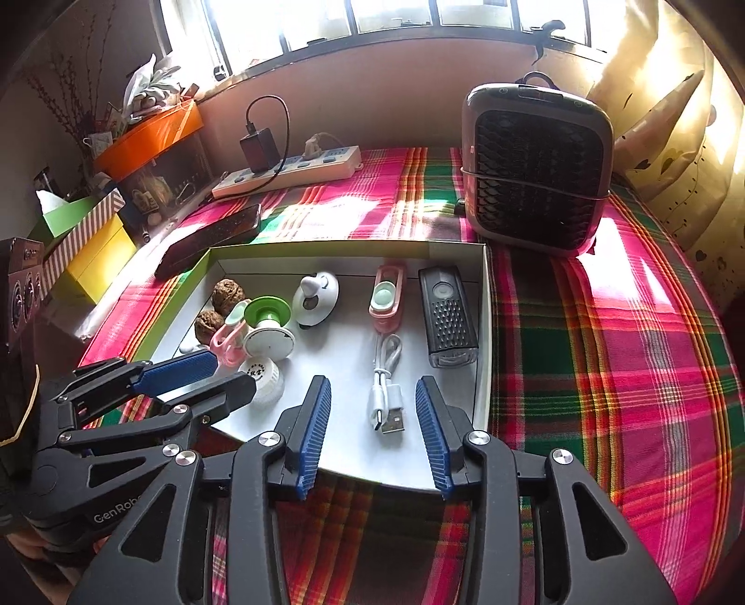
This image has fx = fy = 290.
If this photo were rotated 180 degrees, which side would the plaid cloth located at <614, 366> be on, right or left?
left

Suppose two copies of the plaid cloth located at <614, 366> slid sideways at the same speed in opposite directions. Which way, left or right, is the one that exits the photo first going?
right

